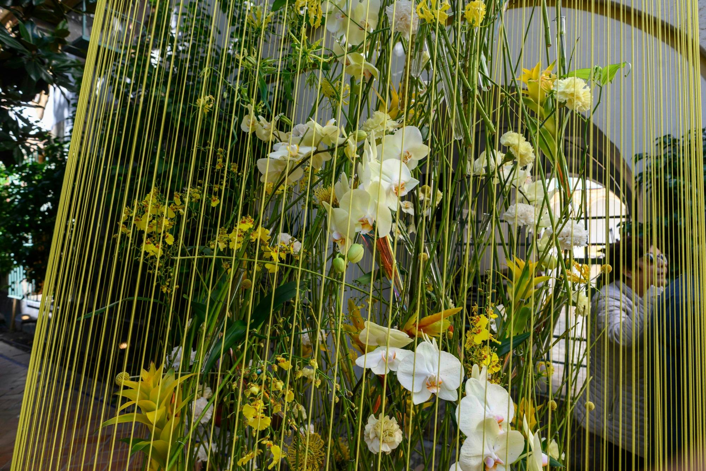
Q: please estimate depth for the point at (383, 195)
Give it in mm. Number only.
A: 866
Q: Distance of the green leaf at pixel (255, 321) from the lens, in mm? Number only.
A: 990
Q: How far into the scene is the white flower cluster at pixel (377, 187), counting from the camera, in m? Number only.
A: 0.867
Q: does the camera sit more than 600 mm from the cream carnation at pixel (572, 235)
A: Yes.
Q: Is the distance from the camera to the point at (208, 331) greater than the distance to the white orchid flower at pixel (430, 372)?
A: Yes.
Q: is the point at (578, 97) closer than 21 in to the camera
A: No.
